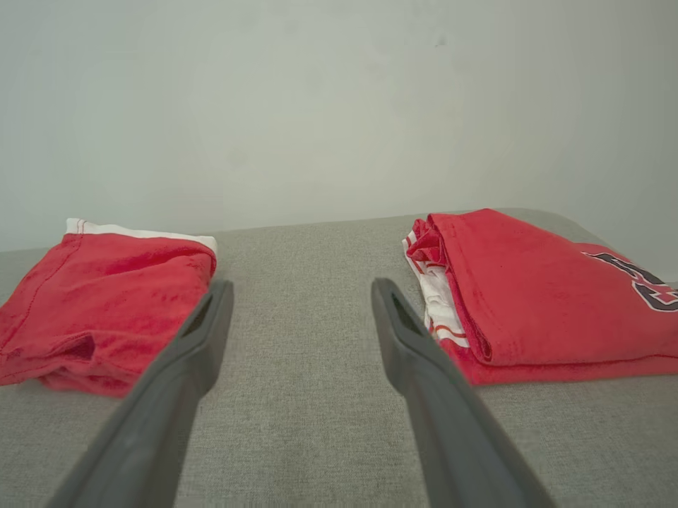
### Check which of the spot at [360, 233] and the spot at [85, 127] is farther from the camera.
Farther: the spot at [85, 127]

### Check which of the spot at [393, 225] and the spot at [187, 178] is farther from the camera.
Farther: the spot at [187, 178]

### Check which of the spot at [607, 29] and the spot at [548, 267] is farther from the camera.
Farther: the spot at [607, 29]

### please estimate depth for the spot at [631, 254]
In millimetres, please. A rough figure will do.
I'd estimate 725 mm.

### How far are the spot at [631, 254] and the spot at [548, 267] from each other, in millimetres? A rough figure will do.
Just about 623 mm.

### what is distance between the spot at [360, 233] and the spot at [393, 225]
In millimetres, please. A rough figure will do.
roughly 50 mm

